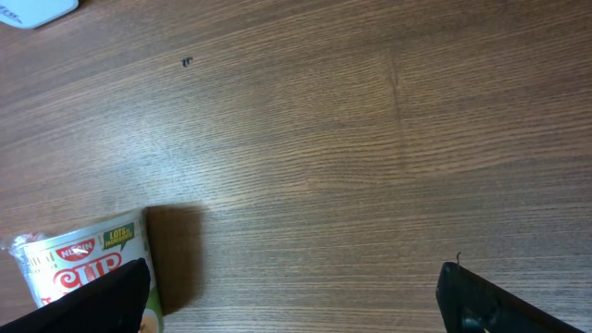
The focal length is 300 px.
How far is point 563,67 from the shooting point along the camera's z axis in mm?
200

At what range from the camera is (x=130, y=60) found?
0.286 metres

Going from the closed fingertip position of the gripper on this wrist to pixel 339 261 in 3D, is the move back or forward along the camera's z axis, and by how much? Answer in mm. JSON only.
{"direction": "forward", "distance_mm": 139}

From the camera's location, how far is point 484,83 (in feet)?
0.694

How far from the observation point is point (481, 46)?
0.212 metres

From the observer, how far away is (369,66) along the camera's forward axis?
0.231 metres

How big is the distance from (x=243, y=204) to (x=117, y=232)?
3.76 inches

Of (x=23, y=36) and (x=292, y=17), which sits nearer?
(x=292, y=17)

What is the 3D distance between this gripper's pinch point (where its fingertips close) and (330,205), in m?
0.144

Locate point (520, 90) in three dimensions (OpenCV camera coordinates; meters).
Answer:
(0.157, -0.052, 0.206)

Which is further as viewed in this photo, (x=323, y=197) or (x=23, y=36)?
(x=23, y=36)

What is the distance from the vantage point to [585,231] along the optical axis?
19.5cm

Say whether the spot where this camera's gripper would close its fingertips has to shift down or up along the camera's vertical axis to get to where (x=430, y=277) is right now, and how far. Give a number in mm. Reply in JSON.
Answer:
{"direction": "down", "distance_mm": 47}

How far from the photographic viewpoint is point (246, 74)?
0.256 m

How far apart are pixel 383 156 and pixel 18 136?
0.377 m

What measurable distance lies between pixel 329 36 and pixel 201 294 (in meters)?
0.244

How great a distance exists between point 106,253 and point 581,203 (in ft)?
1.067

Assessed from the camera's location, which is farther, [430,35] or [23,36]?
[23,36]

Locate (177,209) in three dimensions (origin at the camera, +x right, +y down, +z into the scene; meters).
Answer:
(-0.105, 0.040, 0.270)

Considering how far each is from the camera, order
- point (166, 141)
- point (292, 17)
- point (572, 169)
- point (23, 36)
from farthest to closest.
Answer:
1. point (23, 36)
2. point (166, 141)
3. point (292, 17)
4. point (572, 169)

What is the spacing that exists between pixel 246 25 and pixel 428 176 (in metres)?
0.193

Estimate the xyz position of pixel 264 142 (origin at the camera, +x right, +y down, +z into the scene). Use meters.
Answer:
(-0.024, -0.019, 0.251)

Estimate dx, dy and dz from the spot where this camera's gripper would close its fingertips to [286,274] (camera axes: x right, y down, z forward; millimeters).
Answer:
(-5, 54, 149)

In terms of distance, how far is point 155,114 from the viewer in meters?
0.278

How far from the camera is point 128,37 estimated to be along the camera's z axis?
0.944 feet

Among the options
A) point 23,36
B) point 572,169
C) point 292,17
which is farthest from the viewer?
point 23,36

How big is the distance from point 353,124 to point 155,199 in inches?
7.46
